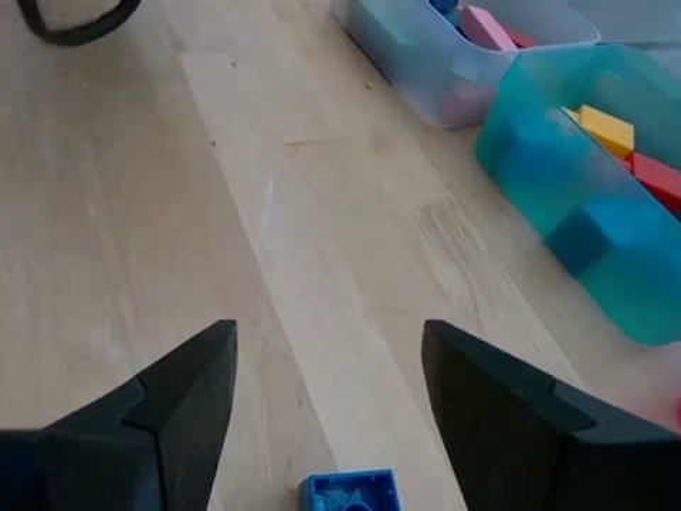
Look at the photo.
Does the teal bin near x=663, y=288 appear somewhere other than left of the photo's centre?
Yes
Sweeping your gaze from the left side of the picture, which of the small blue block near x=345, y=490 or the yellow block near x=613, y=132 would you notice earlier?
The small blue block
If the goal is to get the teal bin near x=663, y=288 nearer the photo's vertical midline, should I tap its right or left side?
Right
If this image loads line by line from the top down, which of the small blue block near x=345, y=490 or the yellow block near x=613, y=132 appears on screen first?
The yellow block
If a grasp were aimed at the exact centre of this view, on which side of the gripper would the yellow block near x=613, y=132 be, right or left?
Right
